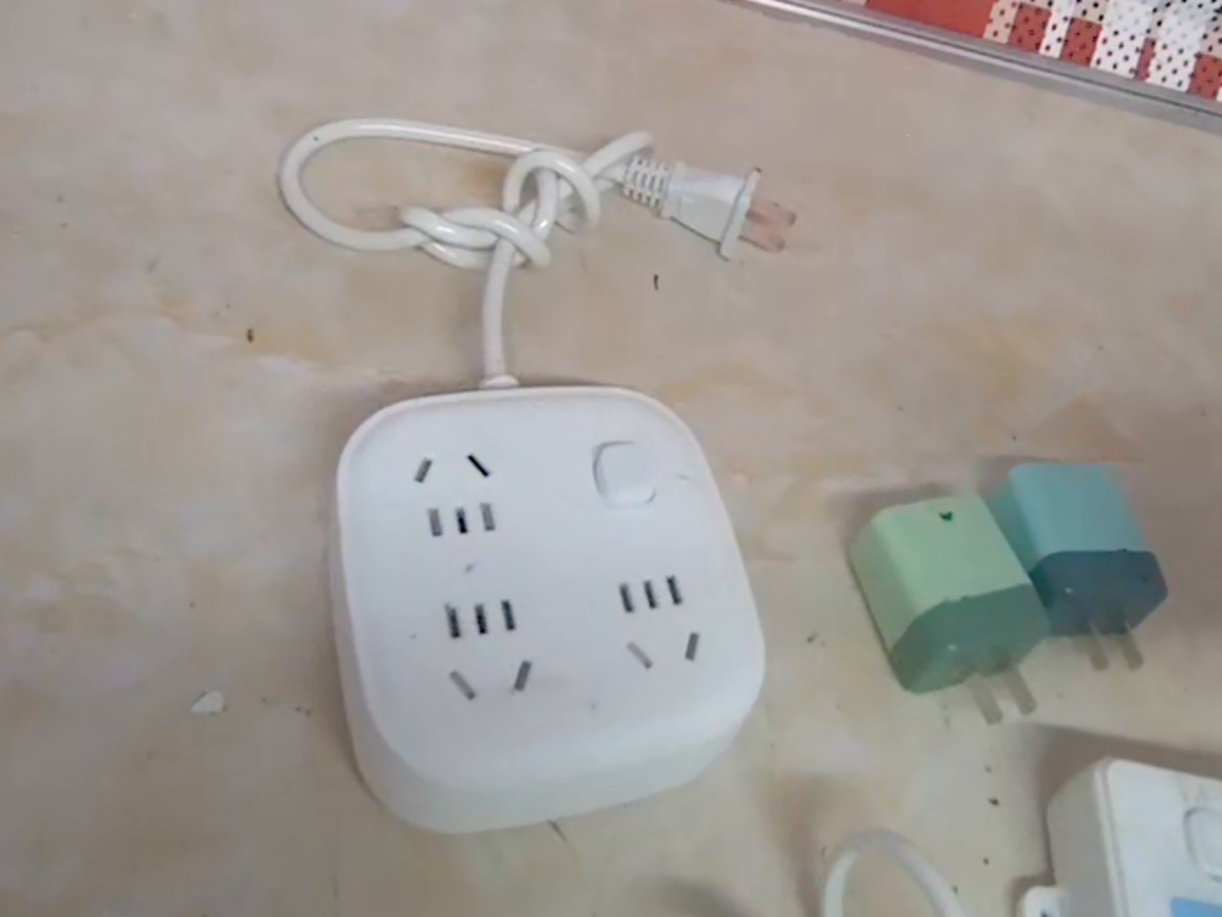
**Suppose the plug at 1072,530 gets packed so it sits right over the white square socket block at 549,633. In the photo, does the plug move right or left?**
left

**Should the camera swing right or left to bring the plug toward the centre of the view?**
right

